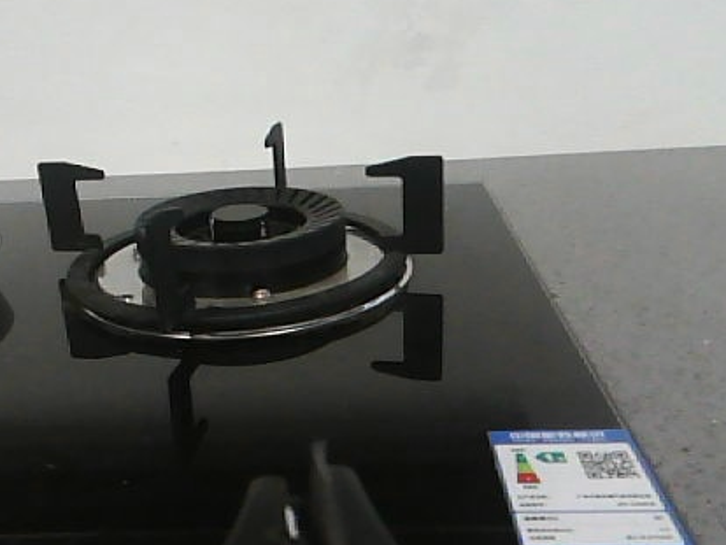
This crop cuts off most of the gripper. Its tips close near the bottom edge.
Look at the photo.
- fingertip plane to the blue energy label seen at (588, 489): 11.8 centimetres
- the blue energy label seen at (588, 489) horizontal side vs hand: Right
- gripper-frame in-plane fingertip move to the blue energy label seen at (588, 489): 8.5 centimetres to the right; 6.9 centimetres down
